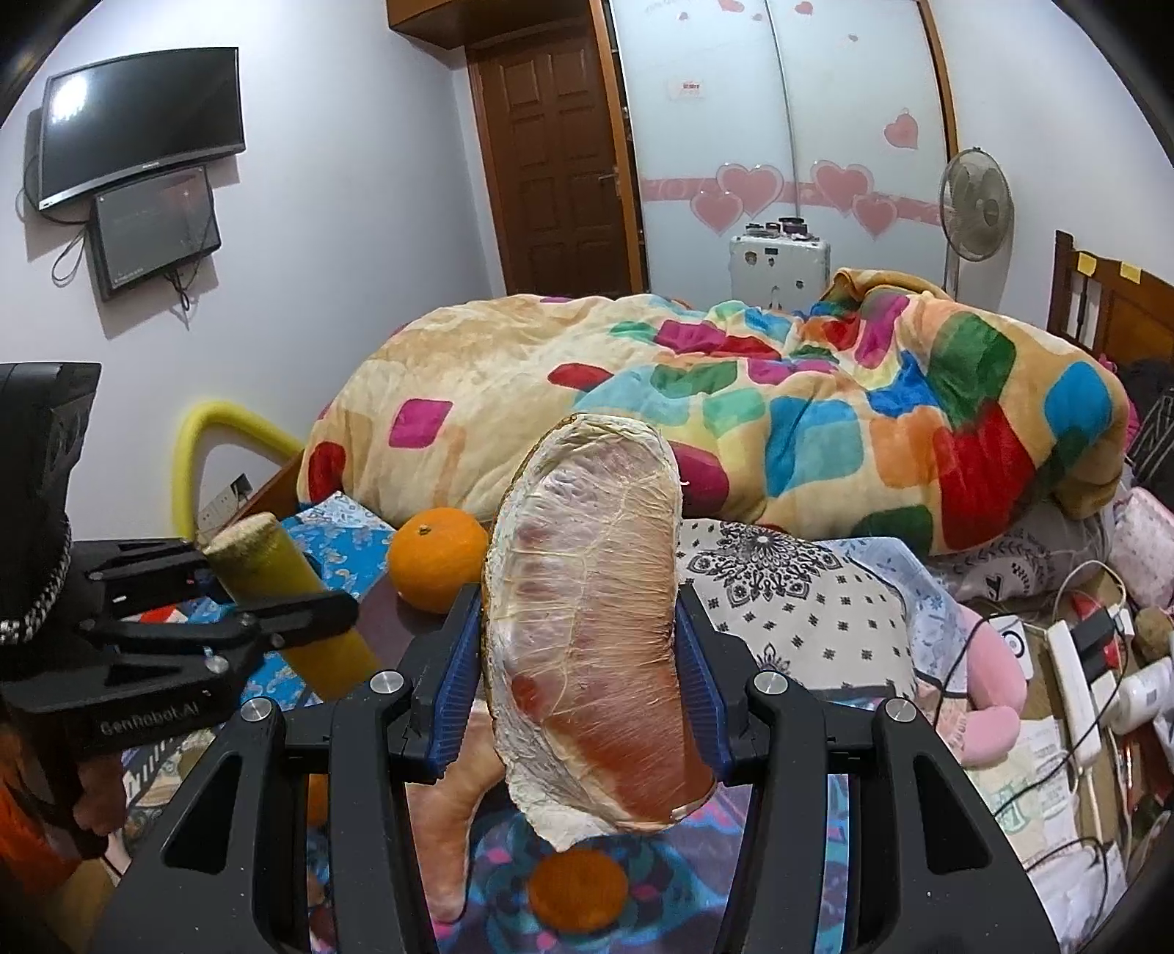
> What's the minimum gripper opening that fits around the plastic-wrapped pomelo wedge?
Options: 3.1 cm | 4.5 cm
4.5 cm
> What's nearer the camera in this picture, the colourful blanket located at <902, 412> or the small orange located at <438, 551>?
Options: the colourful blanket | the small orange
the small orange
